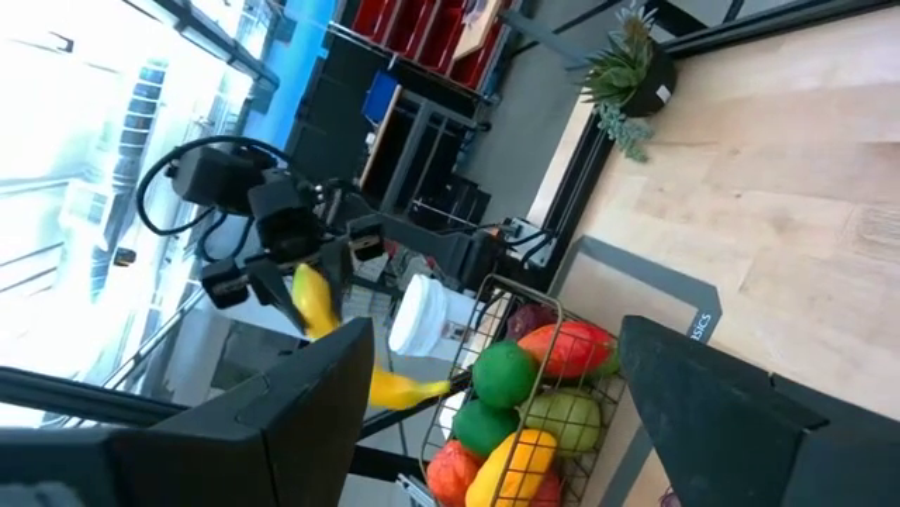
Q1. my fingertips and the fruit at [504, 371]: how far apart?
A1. 0.380 metres

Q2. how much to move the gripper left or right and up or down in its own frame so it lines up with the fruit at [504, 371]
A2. right by 0.043 metres; down by 0.222 metres

